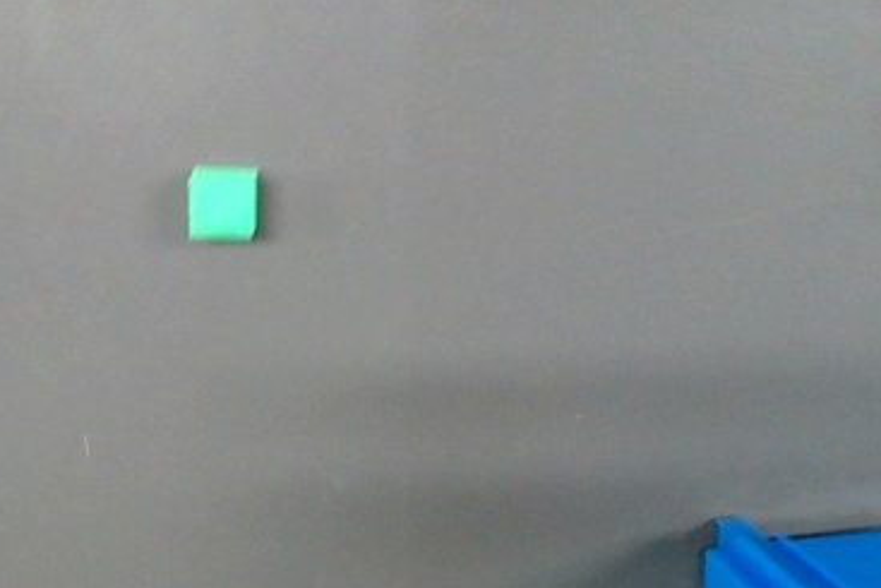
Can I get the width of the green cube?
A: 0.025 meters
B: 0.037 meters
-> B
